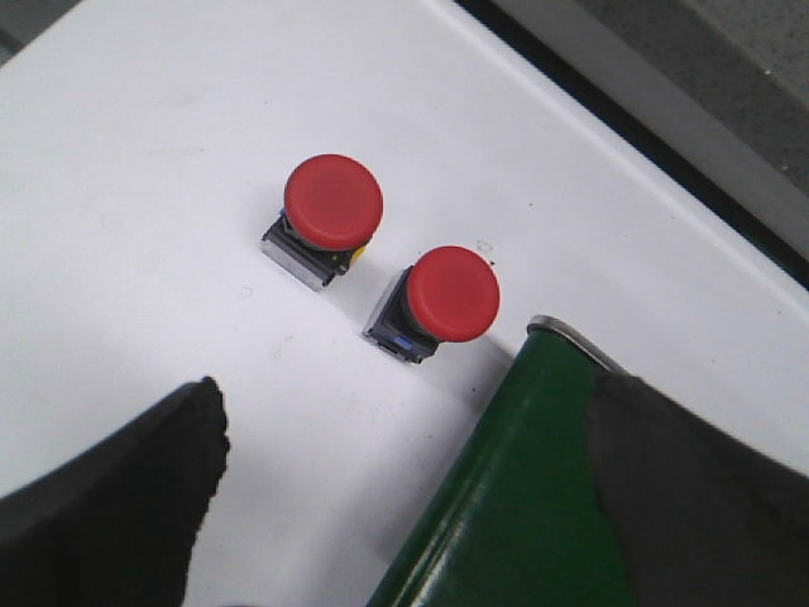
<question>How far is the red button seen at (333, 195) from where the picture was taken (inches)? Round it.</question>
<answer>9 in</answer>
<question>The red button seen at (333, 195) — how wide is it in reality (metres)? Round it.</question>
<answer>0.04 m</answer>
